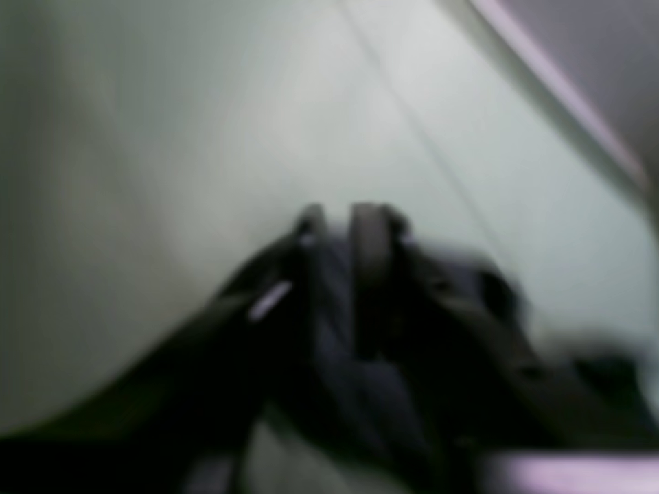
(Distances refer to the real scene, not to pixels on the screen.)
What's the spatial distance between pixel (570, 73) and pixel (28, 233)?
Answer: Looks like 65.7 centimeters.
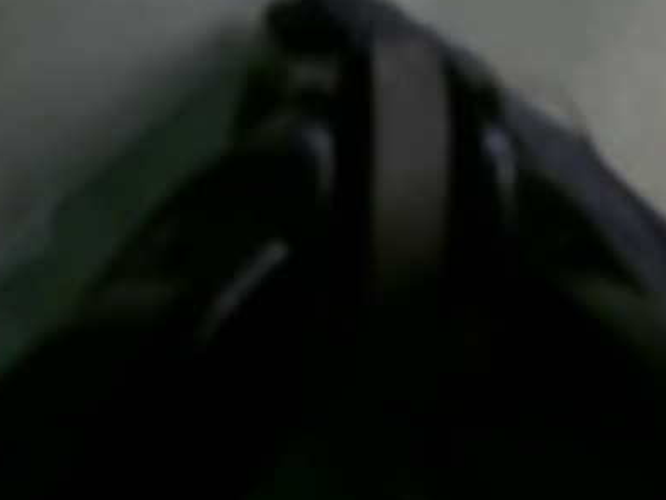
What's the spatial distance between pixel (592, 92) and pixel (531, 66)?
Answer: Looks like 1.4 centimeters.
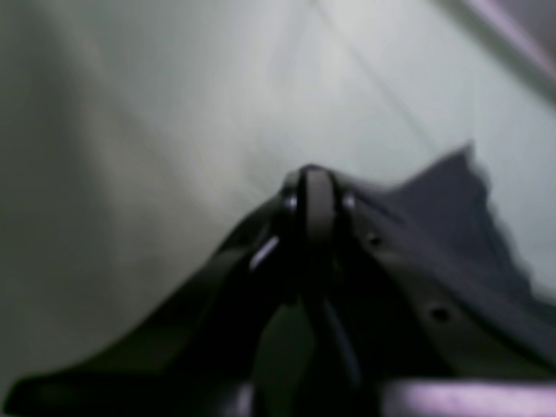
What's the spatial distance between pixel (275, 174) and pixel (340, 155)?
Answer: Looks like 7.1 centimeters.
